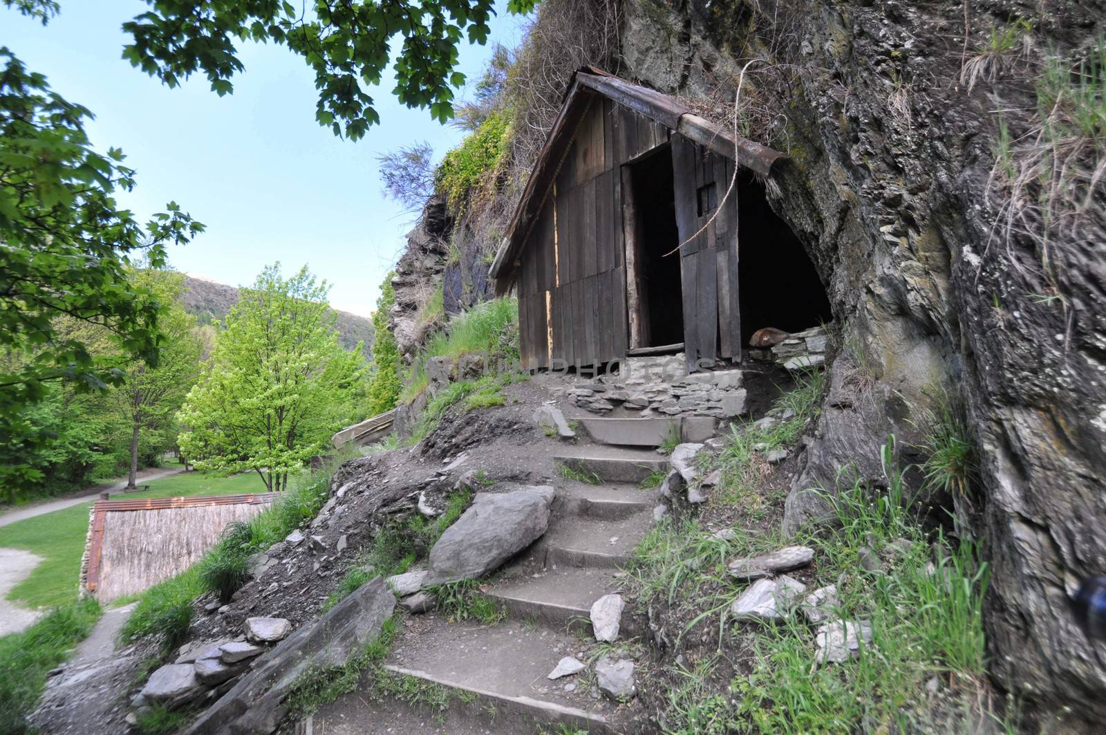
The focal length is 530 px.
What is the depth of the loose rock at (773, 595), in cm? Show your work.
Edge pixels: (731, 607), (805, 592)
Actual size ≈ 38.3 cm
Apparent size = √((805 − 731)² + (607 − 592)²) = 76 px
Distance from the camera = focal length × actual size ÷ apparent size = 530 × 38.3 ÷ 76 = 267.1 cm
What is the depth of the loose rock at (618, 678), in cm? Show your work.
Edge pixels: (619, 658), (619, 700)
Actual size ≈ 24.1 cm
Apparent size = 700 − 658 = 42 px
Distance from the camera = focal length × actual size ÷ apparent size = 530 × 24.1 ÷ 42 = 304.1 cm
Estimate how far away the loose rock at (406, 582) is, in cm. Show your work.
Edge pixels: (387, 583), (426, 573)
Actual size ≈ 34.8 cm
Apparent size = √((426 − 387)² + (583 − 573)²) = 40 px
Distance from the camera = focal length × actual size ÷ apparent size = 530 × 34.8 ÷ 40 = 461.1 cm
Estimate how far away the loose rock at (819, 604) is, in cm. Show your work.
Edge pixels: (801, 610), (837, 595)
Actual size ≈ 18.6 cm
Apparent size = √((837 − 801)² + (610 − 595)²) = 39 px
Distance from the camera = focal length × actual size ÷ apparent size = 530 × 18.6 ÷ 39 = 252.8 cm
